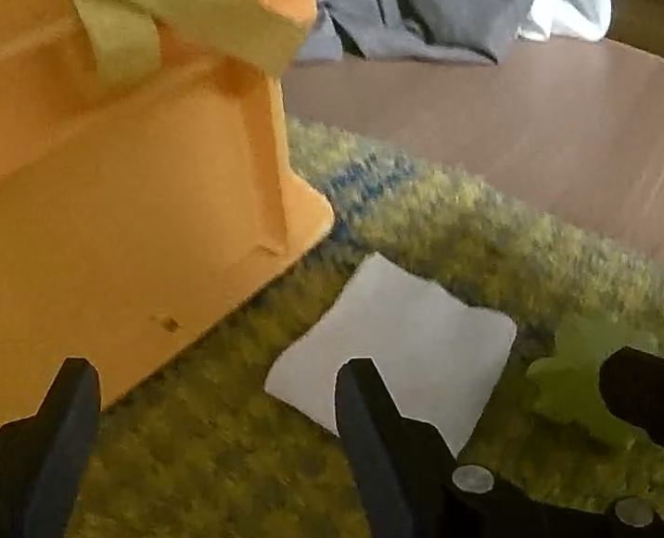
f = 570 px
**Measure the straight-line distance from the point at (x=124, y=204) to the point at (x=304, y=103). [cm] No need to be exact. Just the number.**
24

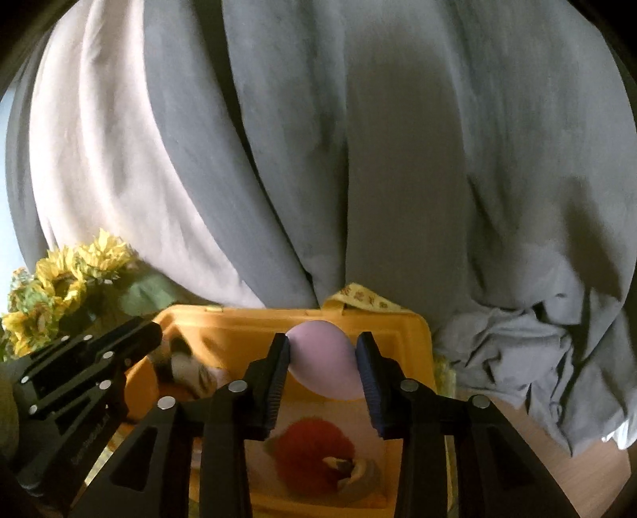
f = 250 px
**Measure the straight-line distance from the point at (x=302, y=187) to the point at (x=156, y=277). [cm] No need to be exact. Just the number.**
25

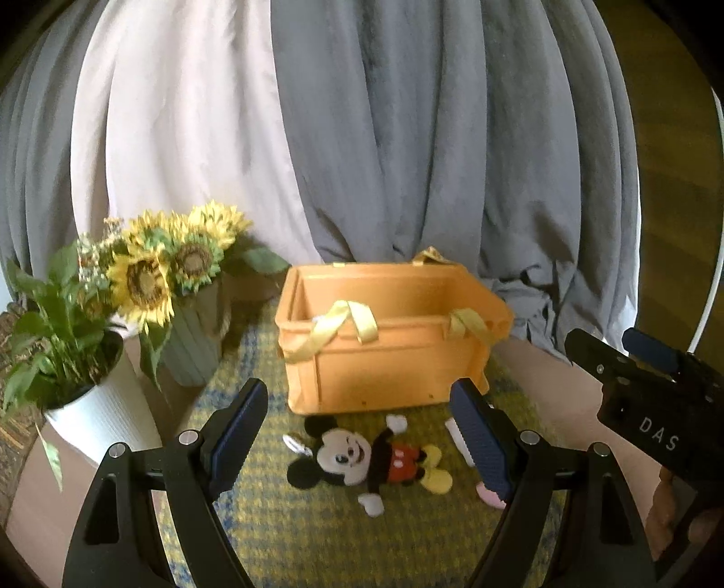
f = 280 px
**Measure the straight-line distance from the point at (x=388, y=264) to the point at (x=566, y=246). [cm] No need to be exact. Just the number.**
35

